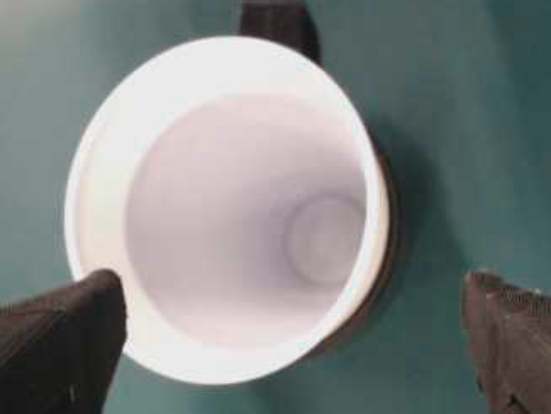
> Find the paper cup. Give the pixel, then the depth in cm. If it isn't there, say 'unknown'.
231,211, 30.7cm
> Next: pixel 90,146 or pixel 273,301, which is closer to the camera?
pixel 90,146
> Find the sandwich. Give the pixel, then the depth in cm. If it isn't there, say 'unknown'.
unknown
